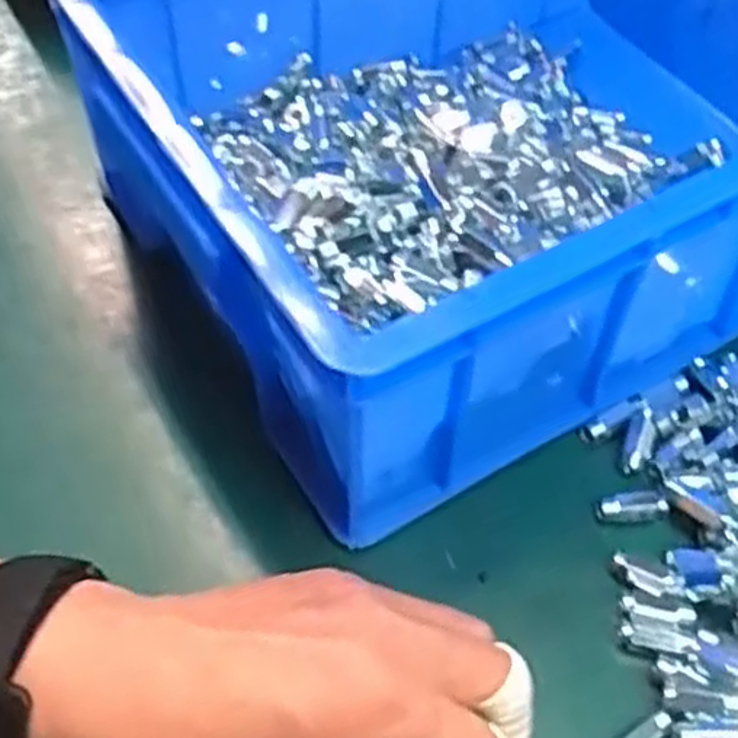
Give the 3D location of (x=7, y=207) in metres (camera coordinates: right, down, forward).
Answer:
(-0.179, -0.081, 0.516)

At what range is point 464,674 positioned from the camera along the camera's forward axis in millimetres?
308

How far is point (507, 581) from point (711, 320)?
0.519 ft

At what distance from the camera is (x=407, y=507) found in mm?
411

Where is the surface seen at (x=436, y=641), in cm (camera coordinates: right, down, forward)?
(2.1, 8.3, 31.1)

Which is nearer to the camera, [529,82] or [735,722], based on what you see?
[735,722]

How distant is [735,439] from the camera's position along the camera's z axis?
1.397 ft

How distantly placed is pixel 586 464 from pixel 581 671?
0.090 m

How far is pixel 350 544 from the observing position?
0.399 m

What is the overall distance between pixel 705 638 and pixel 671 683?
2.4cm

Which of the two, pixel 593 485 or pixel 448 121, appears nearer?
pixel 593 485

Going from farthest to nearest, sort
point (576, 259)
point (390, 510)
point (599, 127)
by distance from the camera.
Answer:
1. point (599, 127)
2. point (390, 510)
3. point (576, 259)

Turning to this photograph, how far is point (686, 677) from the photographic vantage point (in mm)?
365

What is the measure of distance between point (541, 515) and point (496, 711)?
4.55 inches

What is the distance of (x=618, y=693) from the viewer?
0.373 metres

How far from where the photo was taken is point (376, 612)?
312 millimetres

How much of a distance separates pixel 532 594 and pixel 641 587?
42mm

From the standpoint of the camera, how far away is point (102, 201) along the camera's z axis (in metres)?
0.521

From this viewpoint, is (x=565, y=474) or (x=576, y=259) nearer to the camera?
(x=576, y=259)

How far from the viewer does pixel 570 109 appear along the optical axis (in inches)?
21.73

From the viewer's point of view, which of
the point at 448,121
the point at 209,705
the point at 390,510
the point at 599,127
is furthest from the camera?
the point at 599,127

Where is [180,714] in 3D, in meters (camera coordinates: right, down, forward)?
(-0.052, 0.096, 0.287)

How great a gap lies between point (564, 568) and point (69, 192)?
30.8 centimetres
